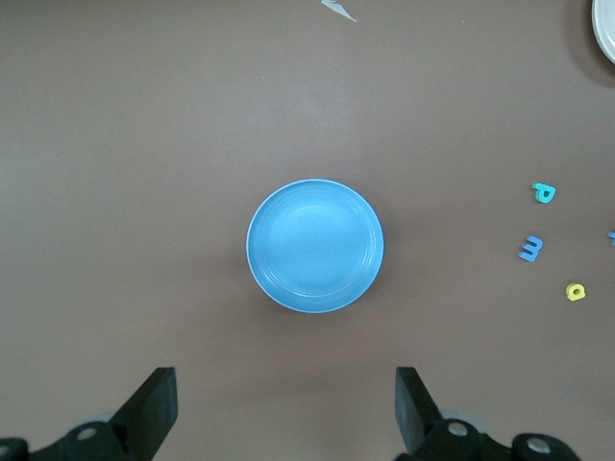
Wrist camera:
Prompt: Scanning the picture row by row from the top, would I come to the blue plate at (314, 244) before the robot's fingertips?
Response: yes

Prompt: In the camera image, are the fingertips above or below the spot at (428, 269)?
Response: below

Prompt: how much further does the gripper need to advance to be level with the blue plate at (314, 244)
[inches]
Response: approximately 15.5 inches

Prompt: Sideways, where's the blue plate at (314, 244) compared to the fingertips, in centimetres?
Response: right by 1.6 centimetres

